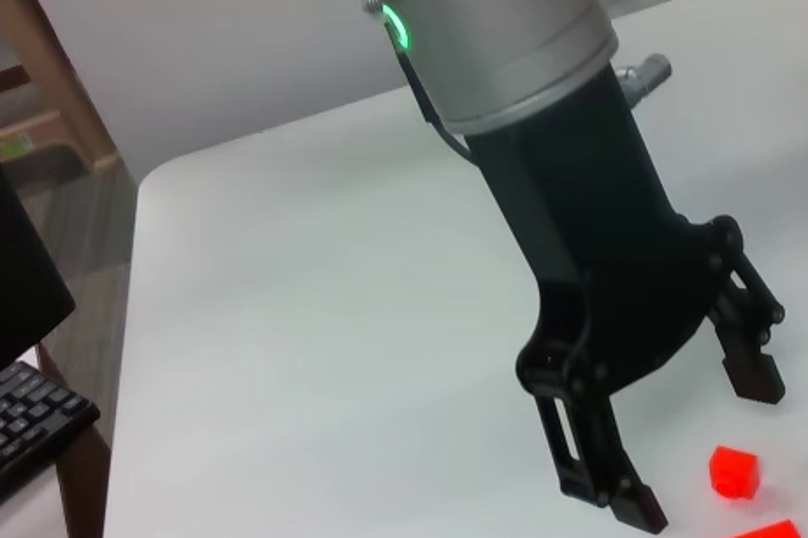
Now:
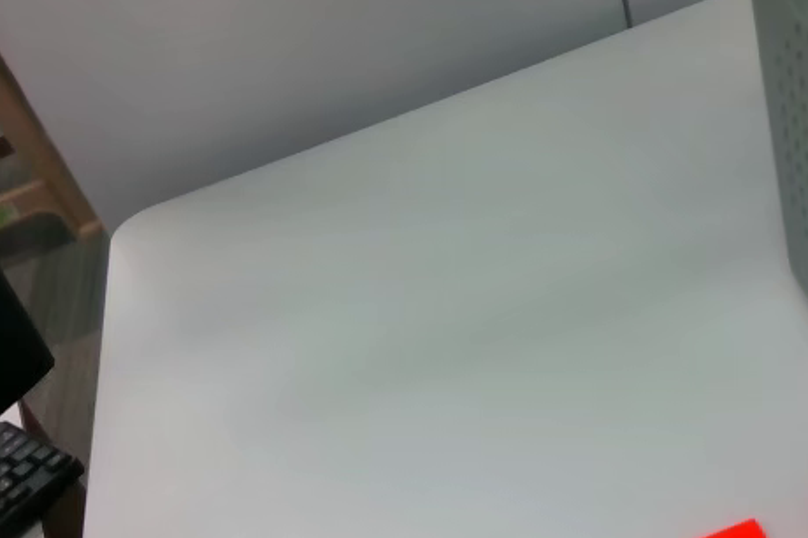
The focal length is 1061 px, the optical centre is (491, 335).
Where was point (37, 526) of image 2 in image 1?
[51, 468]
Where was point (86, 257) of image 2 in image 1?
[101, 193]
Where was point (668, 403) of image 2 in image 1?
[703, 393]
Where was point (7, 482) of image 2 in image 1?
[23, 423]
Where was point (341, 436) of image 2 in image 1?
[370, 407]
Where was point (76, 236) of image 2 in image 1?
[90, 170]
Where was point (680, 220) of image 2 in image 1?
[721, 204]
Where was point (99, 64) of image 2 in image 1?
[133, 8]
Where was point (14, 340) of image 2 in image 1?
[36, 283]
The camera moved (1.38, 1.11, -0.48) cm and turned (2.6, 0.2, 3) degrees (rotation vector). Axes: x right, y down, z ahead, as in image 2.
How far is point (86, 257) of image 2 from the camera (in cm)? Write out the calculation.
Same point in image 1: (101, 193)
Lens distortion: small
Without the rotation = (101, 193) rotated by (-2.6, -0.2, -3) degrees = (93, 262)
Disparity in x = 93 − 86 = 7 px, too small to triangulate
Depth by eye ≈ 234.0 cm
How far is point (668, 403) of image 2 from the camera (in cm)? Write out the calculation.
Same point in image 1: (703, 393)
Lens distortion: small
Without the rotation = (703, 393) rotated by (-2.6, -0.2, -3) degrees = (704, 430)
Disparity in x = 704 − 668 = 36 px
Pixels from centre = 704 − 491 = 213 px
Depth = (focal length × move right − pixels from centre × move ahead) ÷ disparity = (1061 × 1.38 − 213 × (-0.48)) ÷ 36 = (1464.18 − (-102.24)) ÷ 36 = 1566.42 ÷ 36 = 43.5 cm
